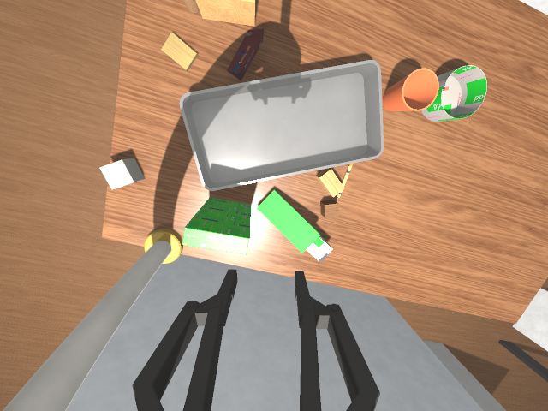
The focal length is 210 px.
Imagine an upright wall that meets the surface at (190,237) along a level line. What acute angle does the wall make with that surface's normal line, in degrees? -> 0 deg.
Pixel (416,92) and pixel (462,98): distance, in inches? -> 6 inches.
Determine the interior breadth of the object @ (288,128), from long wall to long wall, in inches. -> 7 inches.
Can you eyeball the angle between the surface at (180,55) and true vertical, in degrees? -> 90 deg.
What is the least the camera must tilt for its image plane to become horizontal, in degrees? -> 17 deg.
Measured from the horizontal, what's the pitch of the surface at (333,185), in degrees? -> 0 deg.
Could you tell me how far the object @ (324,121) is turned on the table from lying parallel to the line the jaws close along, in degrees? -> 11 deg.
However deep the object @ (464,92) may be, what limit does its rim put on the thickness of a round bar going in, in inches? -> 4 inches.
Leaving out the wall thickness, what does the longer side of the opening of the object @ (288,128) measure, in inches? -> 16 inches.
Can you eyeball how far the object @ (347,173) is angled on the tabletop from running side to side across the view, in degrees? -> 73 deg.
